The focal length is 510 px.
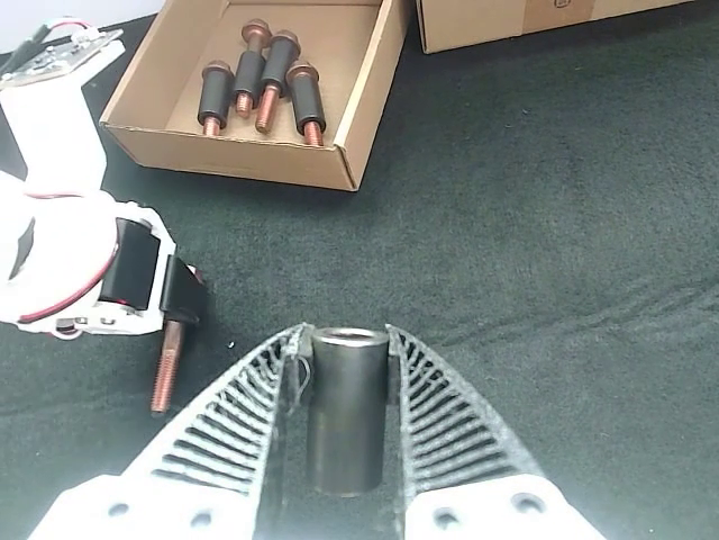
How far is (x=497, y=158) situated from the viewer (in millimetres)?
292

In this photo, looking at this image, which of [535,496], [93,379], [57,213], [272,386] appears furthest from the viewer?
[93,379]

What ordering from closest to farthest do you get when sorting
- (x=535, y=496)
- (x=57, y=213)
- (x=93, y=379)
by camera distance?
(x=535, y=496) < (x=57, y=213) < (x=93, y=379)

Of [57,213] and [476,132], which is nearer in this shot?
[57,213]

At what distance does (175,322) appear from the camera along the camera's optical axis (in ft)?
0.839

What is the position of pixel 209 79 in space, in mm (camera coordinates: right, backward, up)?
(-93, -325, 117)

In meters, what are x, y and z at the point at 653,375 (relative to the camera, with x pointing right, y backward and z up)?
(0.129, -0.223, -0.048)

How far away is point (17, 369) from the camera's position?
30.9 cm

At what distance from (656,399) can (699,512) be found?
0.045m

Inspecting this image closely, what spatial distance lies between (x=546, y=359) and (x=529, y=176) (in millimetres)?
103

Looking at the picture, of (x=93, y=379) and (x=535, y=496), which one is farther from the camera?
(x=93, y=379)

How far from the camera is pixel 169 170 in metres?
0.344

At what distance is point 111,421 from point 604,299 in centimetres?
26.1

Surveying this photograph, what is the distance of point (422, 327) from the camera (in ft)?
0.844

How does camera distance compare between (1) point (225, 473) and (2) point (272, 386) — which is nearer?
(1) point (225, 473)

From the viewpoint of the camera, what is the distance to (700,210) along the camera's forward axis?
25.0 centimetres

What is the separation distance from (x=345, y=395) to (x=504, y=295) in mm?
154

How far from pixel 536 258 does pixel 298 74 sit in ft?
0.595

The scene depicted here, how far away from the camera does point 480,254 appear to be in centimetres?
26.8

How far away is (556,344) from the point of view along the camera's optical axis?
0.239 metres

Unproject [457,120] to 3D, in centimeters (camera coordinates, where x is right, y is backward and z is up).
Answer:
(6.1, -31.0, 8.6)

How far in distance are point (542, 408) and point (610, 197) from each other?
116mm

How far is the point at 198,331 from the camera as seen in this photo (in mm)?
287
